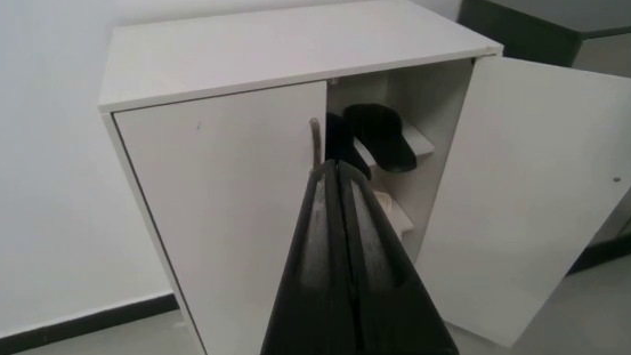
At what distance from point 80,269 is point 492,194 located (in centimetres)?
89.8

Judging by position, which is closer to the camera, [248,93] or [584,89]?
[248,93]

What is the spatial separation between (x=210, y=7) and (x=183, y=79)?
26.8 centimetres

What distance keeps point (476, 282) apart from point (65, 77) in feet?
2.813

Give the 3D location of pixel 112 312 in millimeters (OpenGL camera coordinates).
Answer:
(-534, -354, -964)

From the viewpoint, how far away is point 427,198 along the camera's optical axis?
764 mm

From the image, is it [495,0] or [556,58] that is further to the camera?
[495,0]

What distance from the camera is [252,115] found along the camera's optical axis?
450 mm

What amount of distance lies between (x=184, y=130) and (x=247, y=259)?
0.261 metres

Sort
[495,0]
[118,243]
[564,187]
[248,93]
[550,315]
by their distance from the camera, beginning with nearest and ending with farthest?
[248,93]
[564,187]
[495,0]
[118,243]
[550,315]

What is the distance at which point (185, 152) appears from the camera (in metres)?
0.446

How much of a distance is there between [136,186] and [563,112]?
573 mm

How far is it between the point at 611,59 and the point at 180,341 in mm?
1104

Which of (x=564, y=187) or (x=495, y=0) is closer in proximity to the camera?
(x=564, y=187)

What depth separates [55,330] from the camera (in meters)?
0.932

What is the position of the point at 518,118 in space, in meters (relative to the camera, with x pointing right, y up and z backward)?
(0.298, 0.087, -0.563)

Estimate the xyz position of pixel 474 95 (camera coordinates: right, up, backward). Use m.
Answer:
(0.234, 0.121, -0.566)

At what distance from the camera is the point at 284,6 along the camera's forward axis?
2.187ft

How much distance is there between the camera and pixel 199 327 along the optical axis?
0.671m

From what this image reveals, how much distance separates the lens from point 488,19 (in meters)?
0.724

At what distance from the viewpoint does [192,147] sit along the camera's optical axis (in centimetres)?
44.6

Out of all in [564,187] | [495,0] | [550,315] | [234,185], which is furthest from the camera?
[550,315]

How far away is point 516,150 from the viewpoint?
591 millimetres
